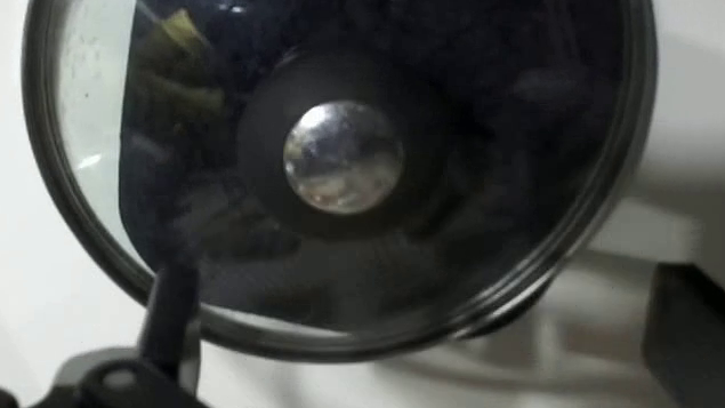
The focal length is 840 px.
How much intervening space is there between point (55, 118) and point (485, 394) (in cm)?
18.8

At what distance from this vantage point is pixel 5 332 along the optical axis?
280 mm

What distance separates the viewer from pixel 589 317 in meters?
0.323

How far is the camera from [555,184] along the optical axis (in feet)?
0.927

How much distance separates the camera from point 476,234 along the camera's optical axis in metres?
0.286

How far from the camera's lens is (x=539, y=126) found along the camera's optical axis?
0.273m

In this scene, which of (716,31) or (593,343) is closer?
(716,31)

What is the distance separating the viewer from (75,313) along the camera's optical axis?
0.921ft

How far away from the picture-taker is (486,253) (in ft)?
0.950

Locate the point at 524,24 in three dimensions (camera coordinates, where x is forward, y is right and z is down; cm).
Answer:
(25.9, 4.8, -5.4)

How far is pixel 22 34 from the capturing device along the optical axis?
0.793 feet

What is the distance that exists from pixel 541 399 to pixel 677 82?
0.127 metres

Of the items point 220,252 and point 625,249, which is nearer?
point 220,252

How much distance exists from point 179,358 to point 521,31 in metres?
0.172

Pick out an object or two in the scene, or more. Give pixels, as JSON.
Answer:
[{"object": "knob", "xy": [344, 158]}]

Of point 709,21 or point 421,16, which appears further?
point 709,21

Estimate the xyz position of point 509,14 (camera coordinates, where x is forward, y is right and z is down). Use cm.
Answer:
(25.7, 4.4, -5.7)

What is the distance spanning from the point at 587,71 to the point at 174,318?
0.588 feet
